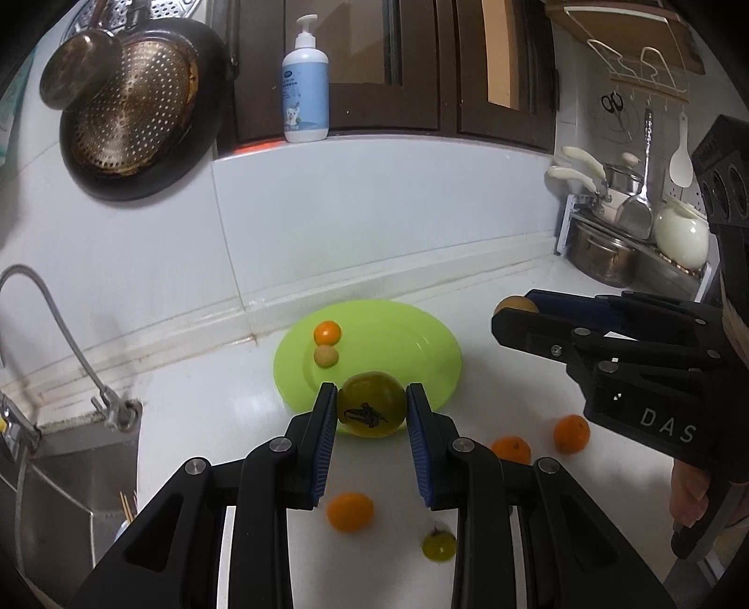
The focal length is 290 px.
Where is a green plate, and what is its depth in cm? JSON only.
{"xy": [396, 339], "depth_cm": 37.2}
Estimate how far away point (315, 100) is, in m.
0.274
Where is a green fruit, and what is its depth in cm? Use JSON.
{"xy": [440, 544], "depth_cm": 15.5}
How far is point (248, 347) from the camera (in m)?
0.375
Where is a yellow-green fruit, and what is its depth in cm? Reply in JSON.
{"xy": [370, 400], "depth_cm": 10.6}
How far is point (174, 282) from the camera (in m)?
0.310
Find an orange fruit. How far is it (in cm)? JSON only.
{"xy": [573, 430], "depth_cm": 21.1}
